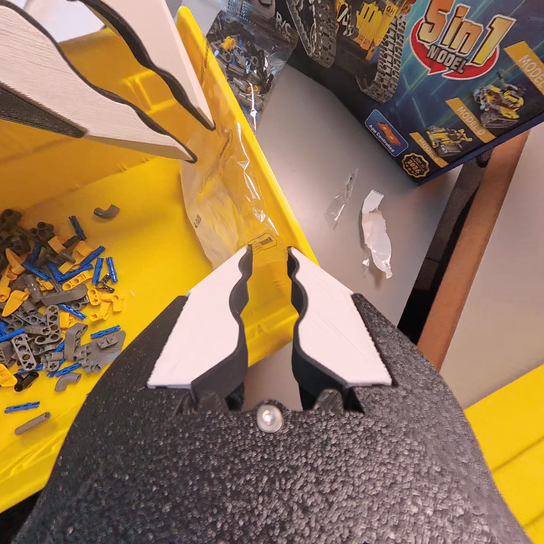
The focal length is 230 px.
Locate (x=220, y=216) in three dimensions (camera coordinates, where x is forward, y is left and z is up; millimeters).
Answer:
(183, 41, 44)

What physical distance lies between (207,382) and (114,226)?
21.7 centimetres

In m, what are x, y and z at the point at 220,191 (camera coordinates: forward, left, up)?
(0.172, 0.039, 0.060)

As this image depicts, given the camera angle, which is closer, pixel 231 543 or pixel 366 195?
pixel 231 543

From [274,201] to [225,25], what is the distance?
0.23m

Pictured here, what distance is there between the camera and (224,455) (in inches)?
1.81

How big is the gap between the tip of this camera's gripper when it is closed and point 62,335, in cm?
20.9

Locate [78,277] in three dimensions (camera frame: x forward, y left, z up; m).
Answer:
(0.205, 0.173, -0.005)

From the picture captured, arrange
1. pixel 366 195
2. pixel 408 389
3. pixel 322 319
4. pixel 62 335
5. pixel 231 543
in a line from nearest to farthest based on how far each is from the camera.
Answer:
pixel 231 543, pixel 408 389, pixel 322 319, pixel 62 335, pixel 366 195

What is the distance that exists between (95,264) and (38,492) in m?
0.19

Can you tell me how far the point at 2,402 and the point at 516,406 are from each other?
42.1 centimetres

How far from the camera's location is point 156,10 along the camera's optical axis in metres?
0.10

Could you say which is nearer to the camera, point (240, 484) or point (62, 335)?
point (240, 484)

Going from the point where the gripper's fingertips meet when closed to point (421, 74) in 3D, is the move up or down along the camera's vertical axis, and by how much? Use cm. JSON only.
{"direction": "up", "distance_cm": 14.5}

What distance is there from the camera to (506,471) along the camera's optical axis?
0.445 ft

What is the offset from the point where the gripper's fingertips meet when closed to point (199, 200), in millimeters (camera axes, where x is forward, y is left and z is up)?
(39, 61, 46)

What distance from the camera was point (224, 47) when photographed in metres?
0.23

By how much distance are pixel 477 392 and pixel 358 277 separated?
14.0 cm

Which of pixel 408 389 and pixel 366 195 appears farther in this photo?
pixel 366 195

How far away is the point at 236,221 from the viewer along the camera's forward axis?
17.2cm

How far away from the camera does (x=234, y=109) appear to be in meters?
0.14

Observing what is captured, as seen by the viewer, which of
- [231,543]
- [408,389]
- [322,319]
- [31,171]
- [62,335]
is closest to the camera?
[231,543]

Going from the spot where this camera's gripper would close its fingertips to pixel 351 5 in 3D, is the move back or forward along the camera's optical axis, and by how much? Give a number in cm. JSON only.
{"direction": "forward", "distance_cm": 3.1}

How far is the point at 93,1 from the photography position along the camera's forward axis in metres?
0.09

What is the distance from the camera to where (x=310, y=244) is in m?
0.25

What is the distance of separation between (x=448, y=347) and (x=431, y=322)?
0.095ft

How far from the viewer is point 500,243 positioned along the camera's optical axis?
209 millimetres
